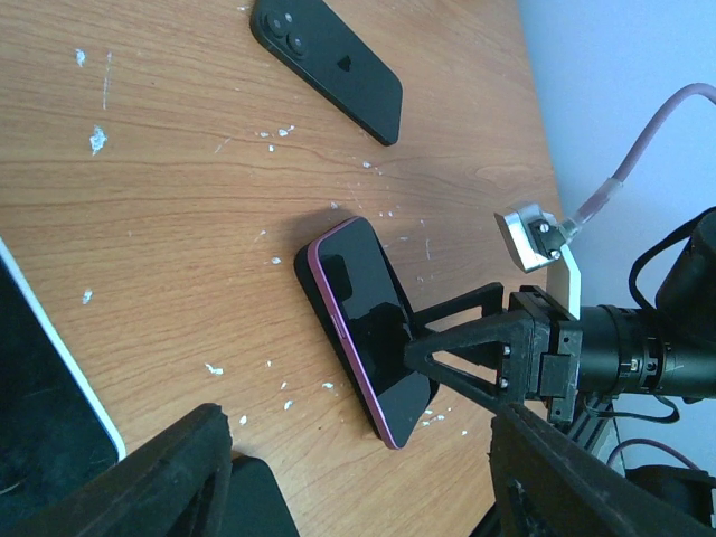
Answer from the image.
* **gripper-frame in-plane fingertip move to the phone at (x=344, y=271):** left by 0.010 meters, down by 0.044 meters
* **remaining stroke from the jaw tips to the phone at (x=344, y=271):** 0.177 meters
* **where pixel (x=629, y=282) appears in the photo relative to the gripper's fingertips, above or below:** above
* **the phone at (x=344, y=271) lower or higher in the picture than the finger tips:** higher
